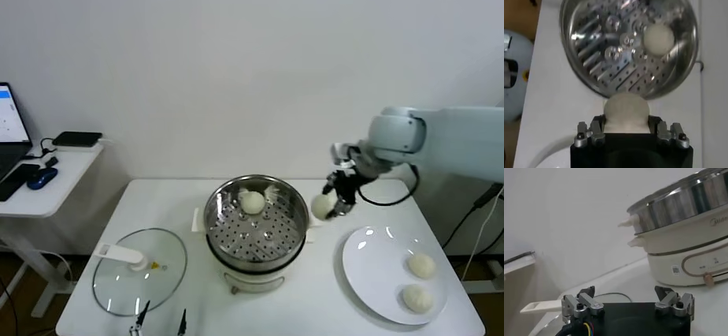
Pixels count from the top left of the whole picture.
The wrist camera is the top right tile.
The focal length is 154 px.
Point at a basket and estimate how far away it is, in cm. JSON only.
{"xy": [608, 43], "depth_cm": 36.4}
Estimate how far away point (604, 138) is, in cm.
14.7
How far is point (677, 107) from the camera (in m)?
0.541
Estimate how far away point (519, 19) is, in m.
1.142
